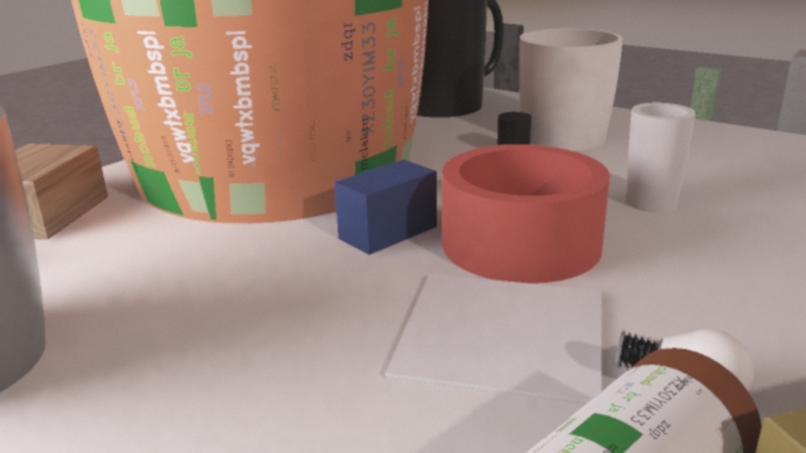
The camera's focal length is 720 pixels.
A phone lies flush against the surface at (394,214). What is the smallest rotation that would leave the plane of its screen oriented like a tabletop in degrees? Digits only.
90
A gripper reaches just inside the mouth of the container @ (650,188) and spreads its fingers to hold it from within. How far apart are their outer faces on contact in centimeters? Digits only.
2.9
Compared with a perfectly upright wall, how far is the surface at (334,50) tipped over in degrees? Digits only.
5
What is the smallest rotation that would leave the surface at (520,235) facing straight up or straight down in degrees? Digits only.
90
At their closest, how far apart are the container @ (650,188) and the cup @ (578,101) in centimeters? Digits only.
8.8
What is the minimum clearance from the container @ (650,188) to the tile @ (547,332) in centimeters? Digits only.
12.1
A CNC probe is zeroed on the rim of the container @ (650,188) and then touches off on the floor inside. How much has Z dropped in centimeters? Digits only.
6.0
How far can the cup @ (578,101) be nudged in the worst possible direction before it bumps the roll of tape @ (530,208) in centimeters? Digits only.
12.7
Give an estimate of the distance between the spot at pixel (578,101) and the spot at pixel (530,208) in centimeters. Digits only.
22.5
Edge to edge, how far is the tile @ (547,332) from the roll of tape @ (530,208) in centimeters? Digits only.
0.5
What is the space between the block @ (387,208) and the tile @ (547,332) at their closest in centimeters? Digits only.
4.6
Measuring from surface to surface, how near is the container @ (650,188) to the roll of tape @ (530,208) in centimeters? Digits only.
4.7
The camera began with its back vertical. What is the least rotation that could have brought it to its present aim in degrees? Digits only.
25
